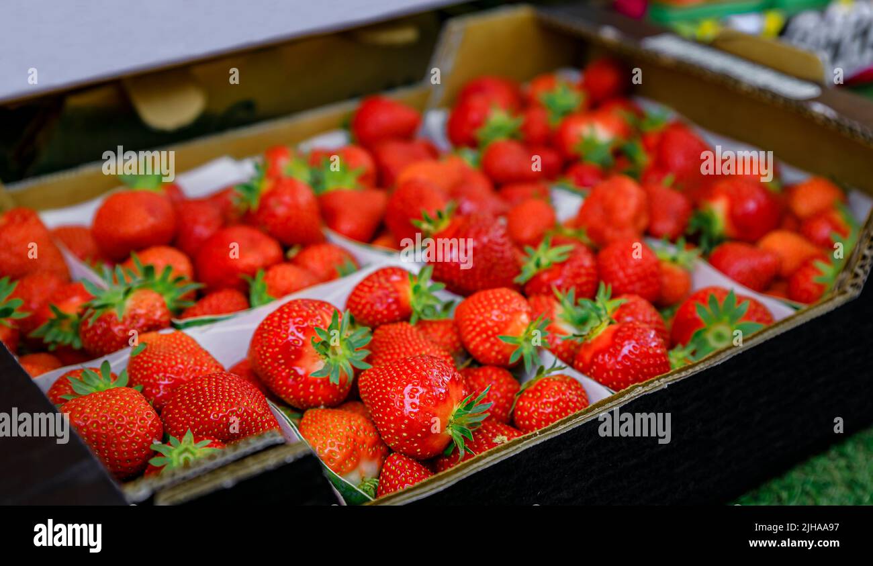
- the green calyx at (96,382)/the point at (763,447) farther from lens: the point at (763,447)
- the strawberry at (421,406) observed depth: 444 mm
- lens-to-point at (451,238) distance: 545 mm
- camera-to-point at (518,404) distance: 484 mm
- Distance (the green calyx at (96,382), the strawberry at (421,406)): 122 mm
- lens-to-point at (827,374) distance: 530 mm
